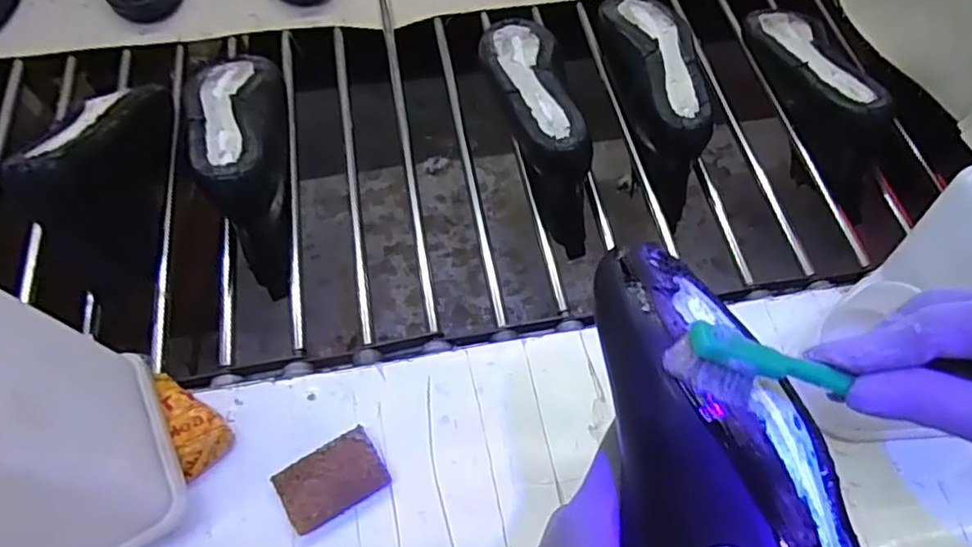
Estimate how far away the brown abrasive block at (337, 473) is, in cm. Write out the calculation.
Endpoints: (284, 509), (378, 453)
True size ≈ 7.8 cm
Size in the image = √((378 - 284)² + (509 - 453)²) = 109 px
Focal length ≈ 630 px
Distance = focal length · true size / size in the image = 630 · 7.8 / 109 = 45.1 cm
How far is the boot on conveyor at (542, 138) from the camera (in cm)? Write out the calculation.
Endpoints: (499, 20), (583, 256)
True size ≈ 26.0 cm
Size in the image = √((583 - 499)² + (256 - 20)²) = 251 px
Distance = focal length · true size / size in the image = 630 · 26.0 / 251 = 65.3 cm
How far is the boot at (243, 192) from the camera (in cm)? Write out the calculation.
Endpoints: (258, 56), (272, 299)
True size ≈ 23.2 cm
Size in the image = √((272 - 258)² + (299 - 56)²) = 243 px
Distance = focal length · true size / size in the image = 630 · 23.2 / 243 = 60.1 cm
